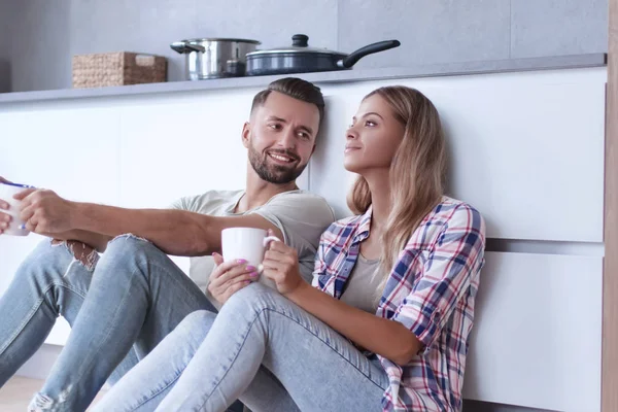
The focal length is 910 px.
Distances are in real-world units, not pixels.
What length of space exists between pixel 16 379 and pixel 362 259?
1.43 m

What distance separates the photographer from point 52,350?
2.73 m

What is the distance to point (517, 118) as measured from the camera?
1.78m

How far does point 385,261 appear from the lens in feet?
5.70

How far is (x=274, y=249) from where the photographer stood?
5.09 feet

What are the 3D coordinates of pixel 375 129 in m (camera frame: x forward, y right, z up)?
(1.80, 0.13, 0.15)

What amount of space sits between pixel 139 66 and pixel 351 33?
751mm

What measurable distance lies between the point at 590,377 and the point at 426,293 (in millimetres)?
390

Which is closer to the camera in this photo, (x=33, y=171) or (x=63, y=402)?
(x=63, y=402)

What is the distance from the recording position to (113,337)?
1.71m

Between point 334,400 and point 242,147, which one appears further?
point 242,147

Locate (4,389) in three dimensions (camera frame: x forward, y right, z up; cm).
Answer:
(262, -87, -53)

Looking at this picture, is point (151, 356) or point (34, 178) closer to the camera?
point (151, 356)

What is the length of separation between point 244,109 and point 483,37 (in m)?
1.03

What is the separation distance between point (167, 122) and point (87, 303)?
75 centimetres

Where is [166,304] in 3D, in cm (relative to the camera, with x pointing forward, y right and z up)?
(178, -28, -19)

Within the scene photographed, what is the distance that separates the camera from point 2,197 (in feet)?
5.72

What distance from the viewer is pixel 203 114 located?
2.29 m

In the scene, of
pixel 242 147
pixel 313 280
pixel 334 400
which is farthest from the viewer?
pixel 242 147

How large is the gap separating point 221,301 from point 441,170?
0.51m

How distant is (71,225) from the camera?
71.6 inches

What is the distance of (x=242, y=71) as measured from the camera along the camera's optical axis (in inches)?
105

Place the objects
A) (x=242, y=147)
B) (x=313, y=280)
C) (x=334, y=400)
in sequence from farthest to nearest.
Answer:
(x=242, y=147) → (x=313, y=280) → (x=334, y=400)
